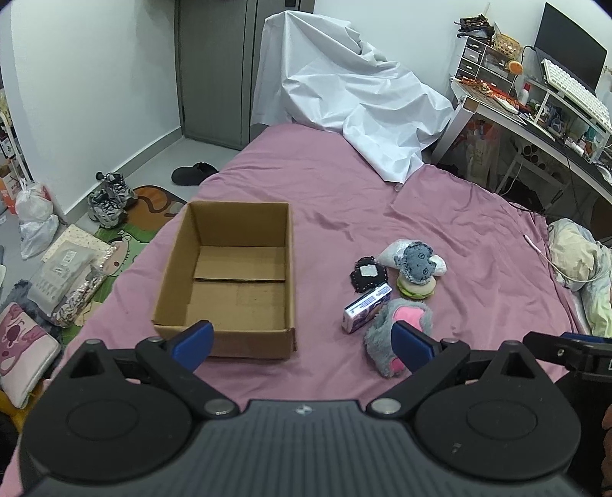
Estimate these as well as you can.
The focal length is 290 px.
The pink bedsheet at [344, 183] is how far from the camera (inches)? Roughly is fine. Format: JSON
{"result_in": 23}
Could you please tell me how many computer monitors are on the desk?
There is one monitor on the desk.
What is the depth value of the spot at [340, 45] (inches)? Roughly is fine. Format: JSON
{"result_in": 28}
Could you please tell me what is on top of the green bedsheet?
The bedsheet is actually pink.
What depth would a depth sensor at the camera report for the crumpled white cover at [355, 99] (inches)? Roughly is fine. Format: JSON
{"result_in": 31}
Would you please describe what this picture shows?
A dark gripper with blue-tipped fingers faces a bed where an open box and a few small items lie, with a cluttered desk and some shoes in the room around it.
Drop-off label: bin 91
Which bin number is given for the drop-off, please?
The drop-off is bin 91.
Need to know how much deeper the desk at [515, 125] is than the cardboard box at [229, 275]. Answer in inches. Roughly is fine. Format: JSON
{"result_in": 5}
